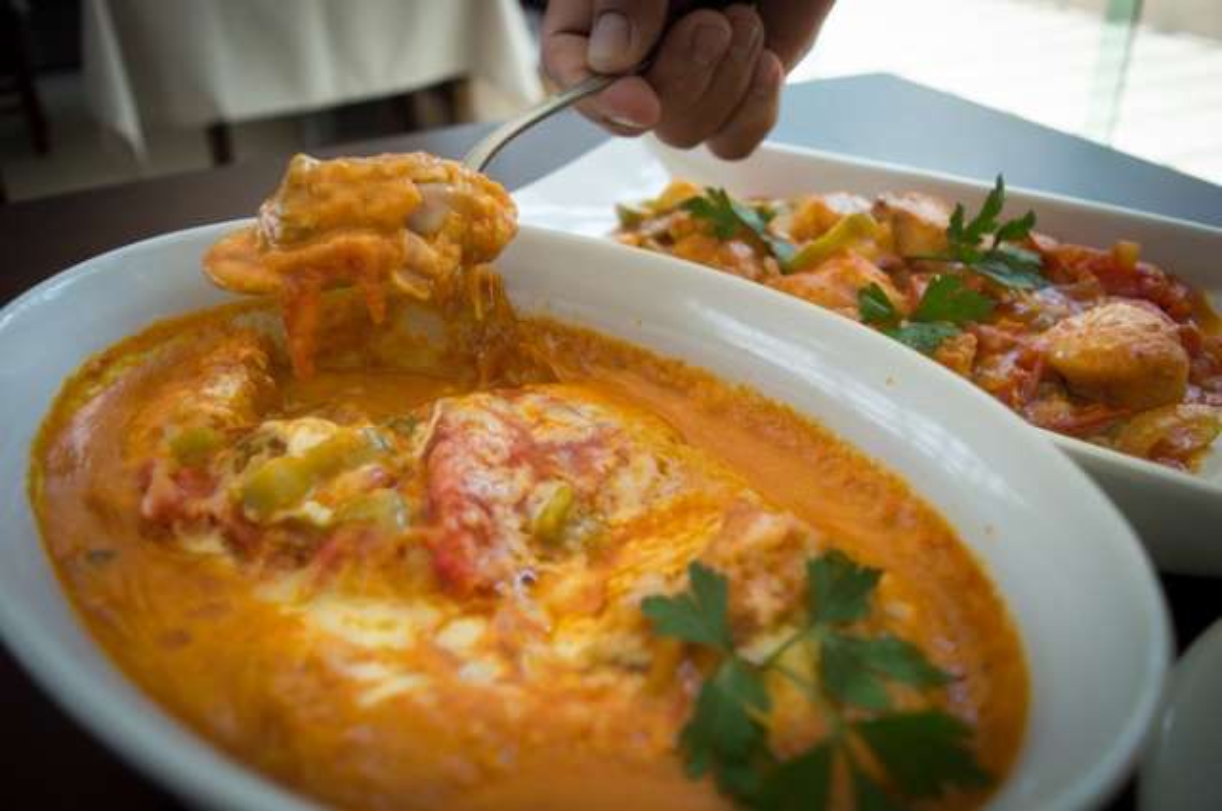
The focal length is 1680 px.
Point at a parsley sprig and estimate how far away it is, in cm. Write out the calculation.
Location: (993, 243)
Endpoints: (951, 216), (1047, 281)
Size in pixels = √((1047 - 951)² + (281 - 216)²) = 116 px
Real size ≈ 4.7 cm
Distance = focal length · real size / size in pixels = 1680 · 4.7 / 116 = 68.1 cm
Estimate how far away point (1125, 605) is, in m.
0.459
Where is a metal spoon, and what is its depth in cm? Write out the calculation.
Location: (531, 119)
Endpoints: (463, 161), (619, 77)
Size in pixels = √((619 - 463)² + (161 - 77)²) = 177 px
Real size ≈ 6.7 cm
Distance = focal length · real size / size in pixels = 1680 · 6.7 / 177 = 63.6 cm
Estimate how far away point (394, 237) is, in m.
0.555
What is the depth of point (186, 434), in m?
0.541
